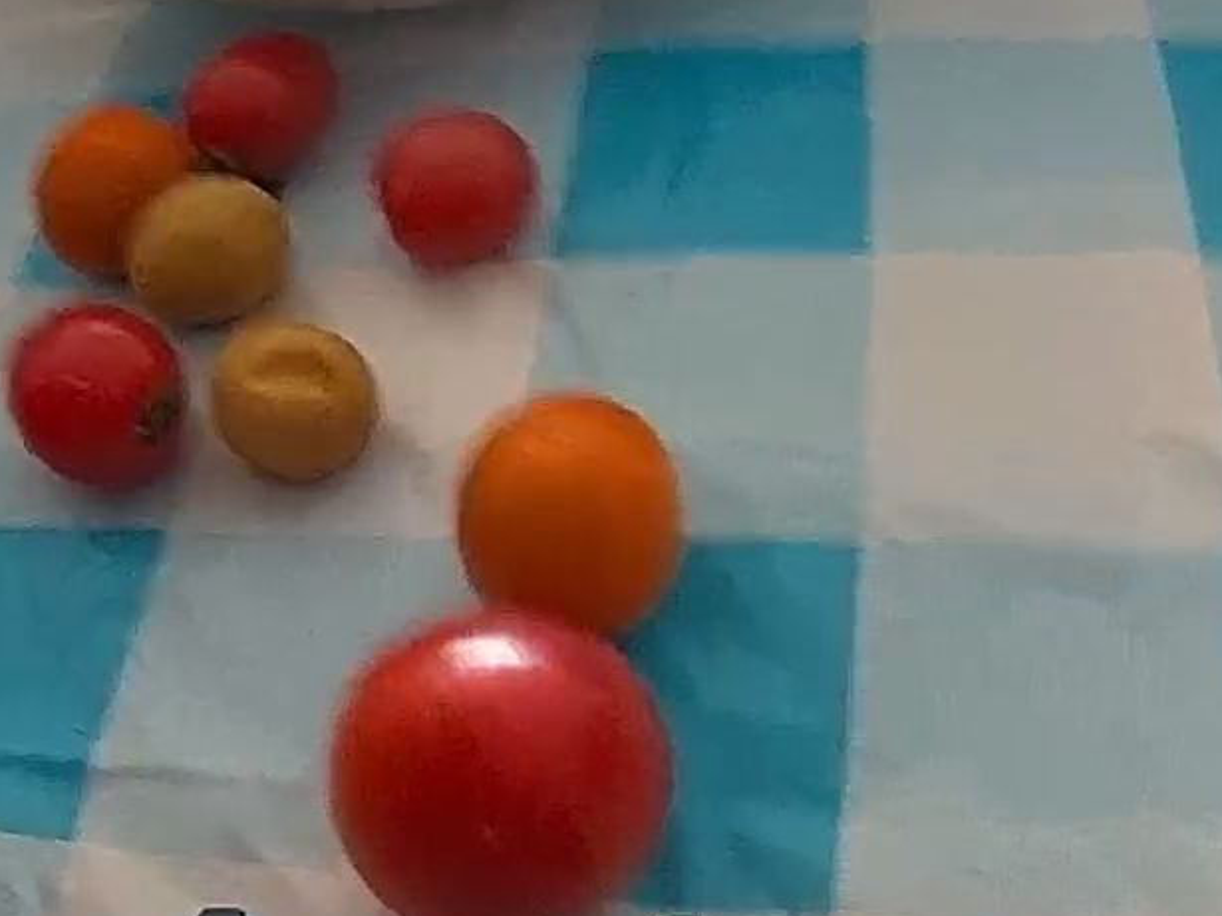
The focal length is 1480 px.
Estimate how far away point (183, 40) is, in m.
0.32
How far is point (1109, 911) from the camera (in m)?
0.17
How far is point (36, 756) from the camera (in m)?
0.23
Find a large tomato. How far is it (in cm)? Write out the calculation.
Pixel: (499, 769)
Edges: (328, 761), (668, 789)
Size in pixels = √((668 - 328)² + (789 - 761)²) = 341 px
True size ≈ 4.1 cm
Depth = focal length · true size / size in pixels = 1480 · 4.1 / 341 = 17.8 cm
